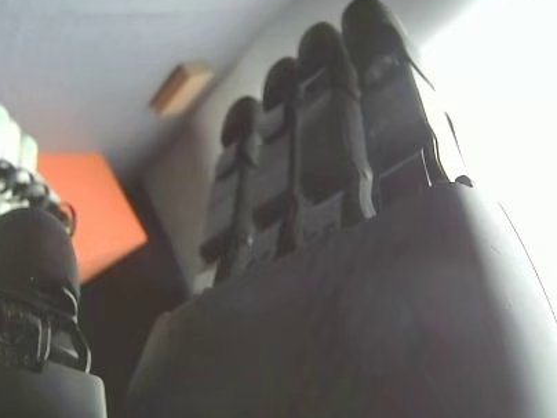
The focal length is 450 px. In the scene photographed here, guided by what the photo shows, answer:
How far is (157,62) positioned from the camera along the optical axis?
0.316 m

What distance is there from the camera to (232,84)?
40.6cm

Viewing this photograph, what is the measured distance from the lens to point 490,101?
32.4 cm

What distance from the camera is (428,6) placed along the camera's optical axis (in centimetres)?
30.6

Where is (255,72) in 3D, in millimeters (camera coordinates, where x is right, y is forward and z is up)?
(-20, 388, 121)

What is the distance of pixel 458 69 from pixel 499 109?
40 mm

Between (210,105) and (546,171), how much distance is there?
28.4 centimetres

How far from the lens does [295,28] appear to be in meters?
0.352

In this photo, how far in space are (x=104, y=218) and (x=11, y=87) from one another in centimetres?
15.1

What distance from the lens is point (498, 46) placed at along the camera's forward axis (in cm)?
30.4

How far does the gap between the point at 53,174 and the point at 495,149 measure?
34.2cm

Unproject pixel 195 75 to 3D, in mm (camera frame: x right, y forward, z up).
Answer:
(-66, 347, 107)

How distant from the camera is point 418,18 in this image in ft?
1.027

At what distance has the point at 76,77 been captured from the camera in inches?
11.04

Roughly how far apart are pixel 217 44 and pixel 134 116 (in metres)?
0.099

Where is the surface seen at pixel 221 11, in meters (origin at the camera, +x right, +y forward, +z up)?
(-0.040, 0.301, 0.137)

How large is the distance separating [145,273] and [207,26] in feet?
1.046

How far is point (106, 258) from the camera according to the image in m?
0.382
